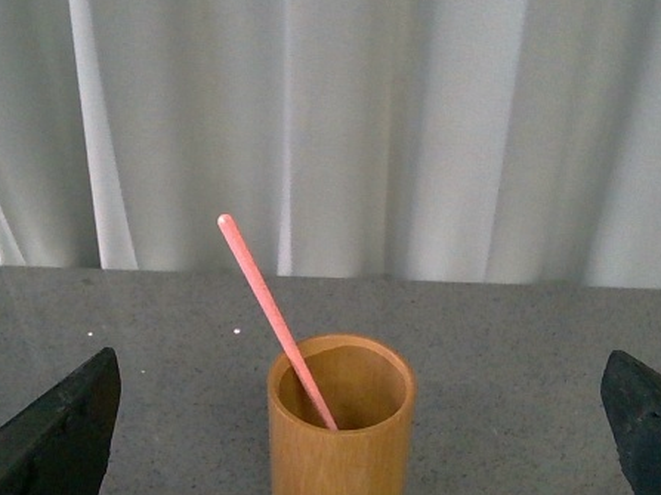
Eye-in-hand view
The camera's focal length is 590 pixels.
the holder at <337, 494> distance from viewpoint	0.315 m.
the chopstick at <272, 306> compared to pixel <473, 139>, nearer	The chopstick at <272, 306>.
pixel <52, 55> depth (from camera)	0.560 m.
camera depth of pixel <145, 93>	0.538 m.
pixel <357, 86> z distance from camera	0.539 m.
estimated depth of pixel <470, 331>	0.573 m.
